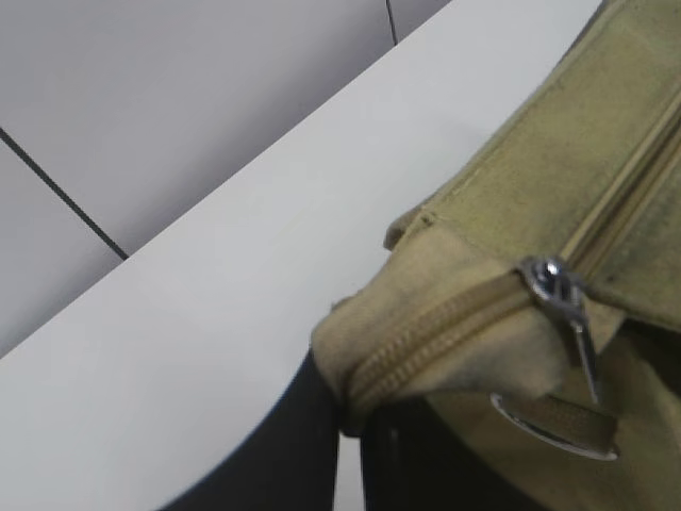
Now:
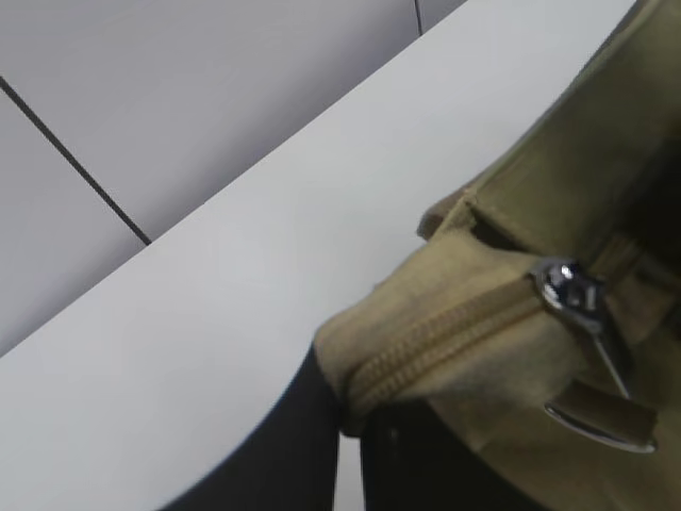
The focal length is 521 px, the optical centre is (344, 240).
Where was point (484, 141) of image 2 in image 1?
[458, 149]
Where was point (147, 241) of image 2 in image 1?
[124, 256]
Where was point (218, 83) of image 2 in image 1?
[193, 96]
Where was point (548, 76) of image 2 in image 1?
[519, 83]
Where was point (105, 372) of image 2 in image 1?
[83, 391]
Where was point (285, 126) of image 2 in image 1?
[263, 137]
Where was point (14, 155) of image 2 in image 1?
out of view
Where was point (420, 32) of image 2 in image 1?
[395, 41]
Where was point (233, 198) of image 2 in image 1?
[211, 211]
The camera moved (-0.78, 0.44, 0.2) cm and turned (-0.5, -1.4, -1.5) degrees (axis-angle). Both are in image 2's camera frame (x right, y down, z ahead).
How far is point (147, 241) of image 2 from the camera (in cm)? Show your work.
Match in image 1: (124, 256)
Lens distortion: small
Without the rotation = (124, 256) rotated by (0.5, 1.4, 1.5) degrees = (139, 246)
Shift in x = 139 − 147 = -8 px, too small to triangulate
Estimated depth ≈ 49.7 cm
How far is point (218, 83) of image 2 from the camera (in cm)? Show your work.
Match in image 1: (193, 96)
Lens distortion: small
Without the rotation = (193, 96) rotated by (0.5, 1.4, 1.5) degrees = (210, 88)
Shift in x = 210 − 218 = -8 px, too small to triangulate
Estimated depth ≈ 48.2 cm
